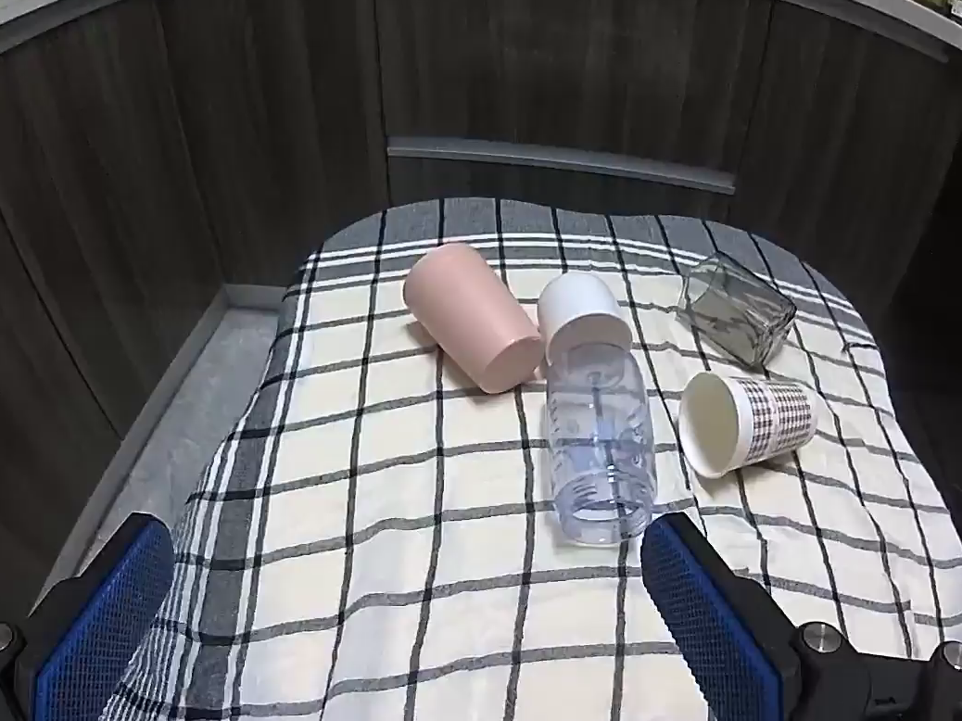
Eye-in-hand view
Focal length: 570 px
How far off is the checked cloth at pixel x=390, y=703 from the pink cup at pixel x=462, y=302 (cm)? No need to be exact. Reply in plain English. I'd say 27cm.
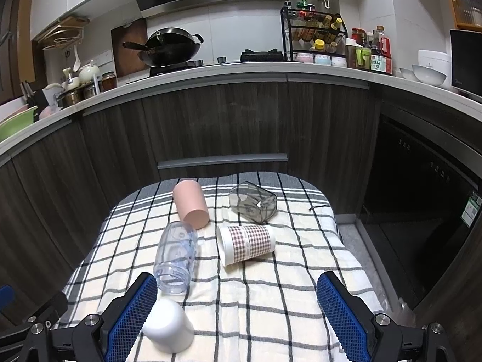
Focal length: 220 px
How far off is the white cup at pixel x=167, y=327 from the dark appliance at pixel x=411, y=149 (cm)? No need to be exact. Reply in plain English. I'd say 82cm.
